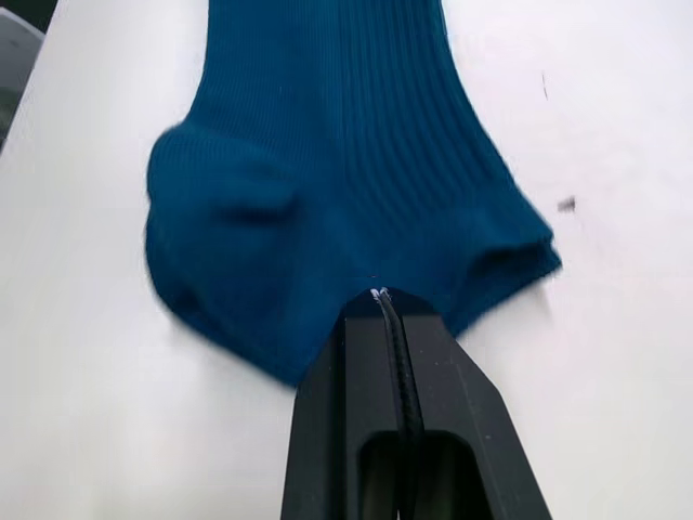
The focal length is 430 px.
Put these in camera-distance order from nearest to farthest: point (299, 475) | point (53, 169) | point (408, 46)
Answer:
point (299, 475)
point (53, 169)
point (408, 46)

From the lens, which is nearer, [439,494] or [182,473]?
[439,494]

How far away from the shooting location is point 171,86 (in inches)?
4.94

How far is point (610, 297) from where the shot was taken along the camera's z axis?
111 millimetres

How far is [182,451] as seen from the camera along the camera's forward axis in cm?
8.8

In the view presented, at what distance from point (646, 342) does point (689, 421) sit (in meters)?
0.02

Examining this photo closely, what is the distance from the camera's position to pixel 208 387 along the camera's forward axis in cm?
9.3

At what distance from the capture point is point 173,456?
8.7 centimetres

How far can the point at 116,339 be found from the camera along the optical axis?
9.5cm

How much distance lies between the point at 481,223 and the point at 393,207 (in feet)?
0.08

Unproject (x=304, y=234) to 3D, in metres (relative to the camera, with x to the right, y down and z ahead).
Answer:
(-0.010, -0.007, 0.109)

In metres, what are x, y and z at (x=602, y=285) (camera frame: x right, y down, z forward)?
(0.069, 0.006, 0.112)

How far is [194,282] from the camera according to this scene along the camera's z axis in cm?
9.2

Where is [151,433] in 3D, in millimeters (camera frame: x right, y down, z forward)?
(-41, 36, 89)

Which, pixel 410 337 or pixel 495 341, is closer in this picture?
pixel 410 337

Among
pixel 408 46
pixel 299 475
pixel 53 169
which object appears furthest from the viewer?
pixel 408 46

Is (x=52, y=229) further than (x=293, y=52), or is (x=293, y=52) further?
(x=293, y=52)

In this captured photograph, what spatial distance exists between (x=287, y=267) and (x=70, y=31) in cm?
10.6

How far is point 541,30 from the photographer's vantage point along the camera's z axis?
15.0cm

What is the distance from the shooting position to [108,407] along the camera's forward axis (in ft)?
0.29

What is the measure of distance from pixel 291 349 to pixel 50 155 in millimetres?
84

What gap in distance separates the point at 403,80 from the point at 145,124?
0.252ft

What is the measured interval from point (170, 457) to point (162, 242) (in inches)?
1.77
